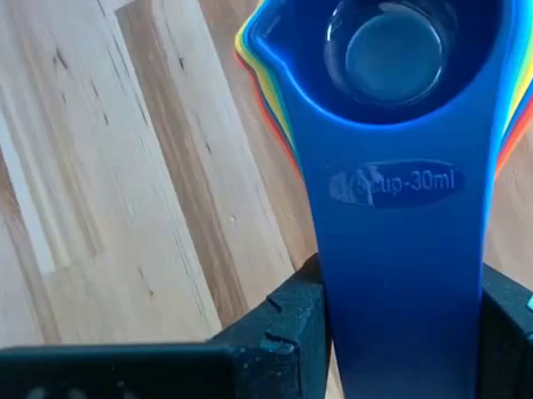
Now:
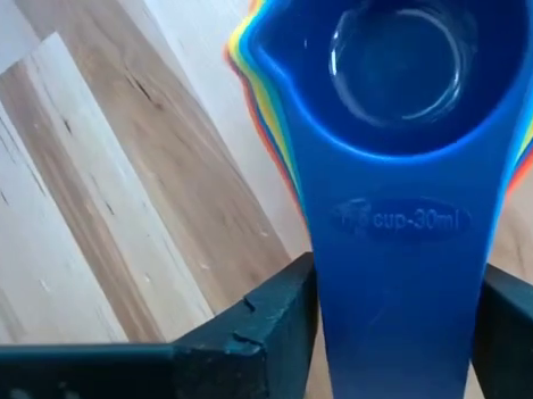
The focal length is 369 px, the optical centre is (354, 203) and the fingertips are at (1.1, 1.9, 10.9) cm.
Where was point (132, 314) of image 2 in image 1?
[212, 253]
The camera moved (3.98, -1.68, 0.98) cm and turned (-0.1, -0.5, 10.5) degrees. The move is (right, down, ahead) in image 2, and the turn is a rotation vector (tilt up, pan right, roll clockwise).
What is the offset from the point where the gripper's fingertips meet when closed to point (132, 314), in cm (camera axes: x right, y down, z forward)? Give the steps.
Match in image 1: (212, 253)
Lens distortion: small
Without the rotation = (212, 253) rotated by (0.1, 0.5, -10.5) degrees = (227, 277)
Disparity in x = 227 - 132 = 95 px
Pixels from centre = 227 - 354 = -127 px
Depth = (focal length × move right - pixels from centre × move ahead) / disparity = (369 × 3.98 - (-127) × 0.98) / 95 = (1468.62 - (-124.46)) / 95 = 1593.08 / 95 = 16.8 cm
Right of the camera ≈ -10.3 cm
Down from the camera ≈ 5.1 cm
From the fingertips = (right, down, depth) - fingertips = (-10.3, 5.1, 16.8) - (1.1, 1.9, 10.9) = (-11.4, 3.2, 5.9) cm
Between the fingers? no
